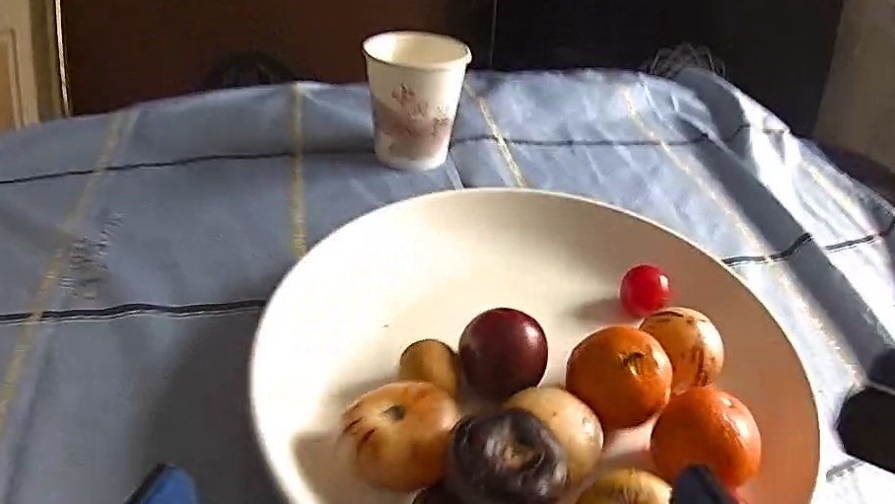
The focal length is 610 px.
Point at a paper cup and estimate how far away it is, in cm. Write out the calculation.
Pixel: (416, 112)
Edges: (370, 101), (459, 101)
Size in pixels = 459 - 370 = 89 px
Physical size: about 6.2 cm
Depth = focal length * physical size / size in pixels = 610 * 6.2 / 89 = 42.5 cm
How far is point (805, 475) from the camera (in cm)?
21.4
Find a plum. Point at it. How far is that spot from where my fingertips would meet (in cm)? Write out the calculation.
Where the fingertips would meet: pixel (430, 463), depth: about 13.1 cm
Plum: pixel (502, 352), depth: about 25.0 cm
Ahead = object depth - fingertip depth = 25.0 - 13.1 = 11.9 cm
Right of the fingertips: about 3.0 cm
Down from the fingertips: about -1.5 cm
Distance = sqrt(ahead^2 + right^2 + down^2) = sqrt(11.9^2 + 3.0^2 + (-1.5)^2) = 12.4 cm
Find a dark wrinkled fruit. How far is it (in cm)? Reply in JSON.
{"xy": [505, 461], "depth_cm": 19.3}
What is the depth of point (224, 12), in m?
1.041
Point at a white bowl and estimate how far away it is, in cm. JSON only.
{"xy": [441, 249], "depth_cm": 33.1}
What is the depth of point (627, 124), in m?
0.520
